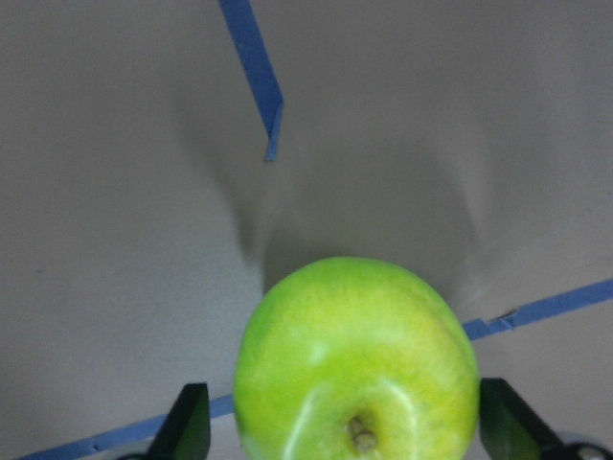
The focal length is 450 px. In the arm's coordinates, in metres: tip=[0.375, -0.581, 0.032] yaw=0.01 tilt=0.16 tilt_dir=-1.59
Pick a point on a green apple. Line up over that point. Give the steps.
Green apple: pixel (356, 366)
Going straight down, the gripper lands at: (341, 391)
Error right in the image ~ 0.003 m
Error up in the image ~ 0.025 m
Image right, in the arm's axes = (cos(yaw), sin(yaw)) = (cos(0.01), sin(0.01)) = (1.000, 0.010)
Image up, in the arm's axes = (-sin(yaw), cos(yaw)) = (-0.010, 1.000)
Move = error right * image right + error up * image up = 0.003 * (1.000, 0.010) + 0.025 * (-0.010, 1.000) = (0.003, 0.025) m
New position = tip + move = (0.375, -0.581) + (0.003, 0.025) = (0.378, -0.556) m
Length of the move = sqrt(0.003**2 + 0.025**2) = 0.025 m
Already lined up (within 0.02 m)? 0.025 >= 0.02, so no
